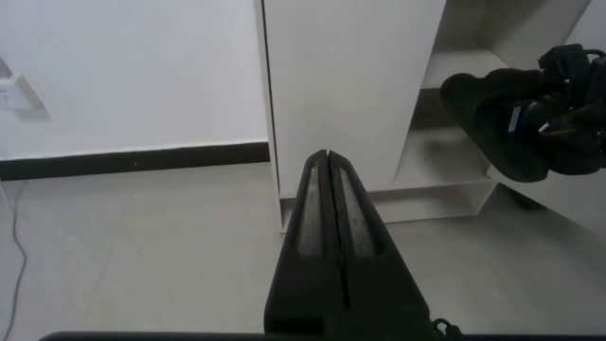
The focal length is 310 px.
### Estimate the camera's range to pixel (38, 249). In cm, please. No need to be exact.
Around 57 cm.

### What's the depth to the floor at (142, 256) in cm? No need to be exact.
Around 56 cm.

### Can you tell how far pixel (168, 165) is from the camera in cm? No need to be exact.
Around 68 cm.

### In this image, which is closer: pixel (138, 231) or pixel (78, 324)?
Pixel (78, 324).

